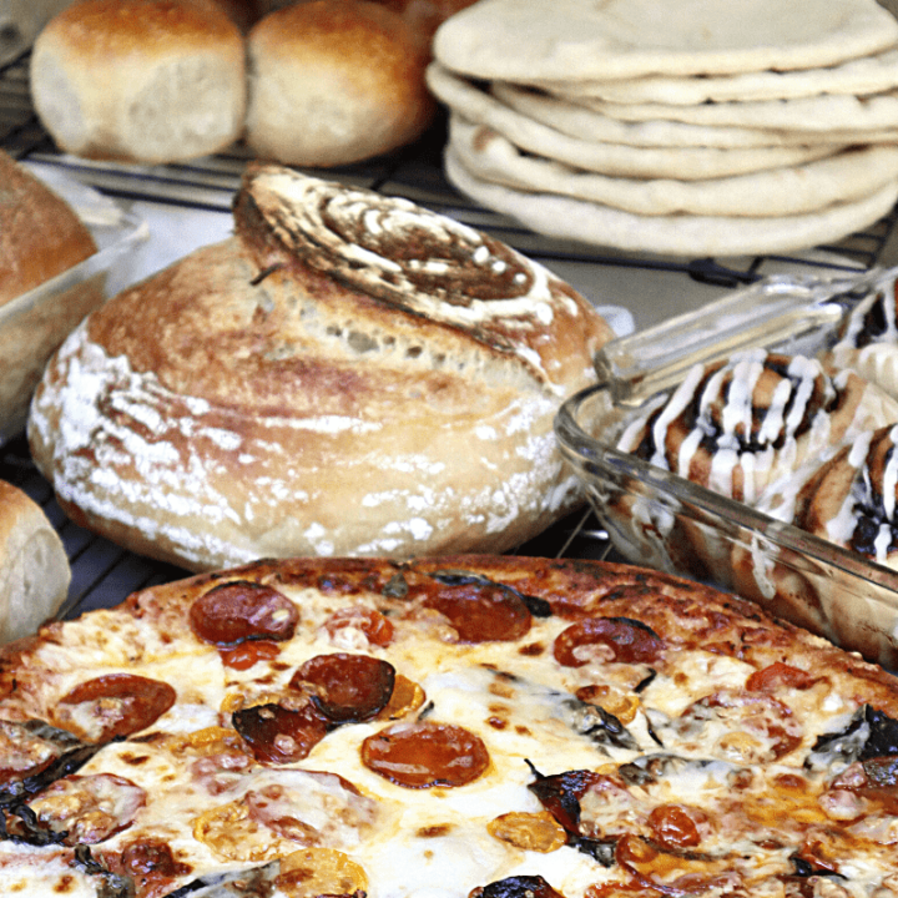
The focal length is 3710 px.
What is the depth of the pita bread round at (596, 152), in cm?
139.6
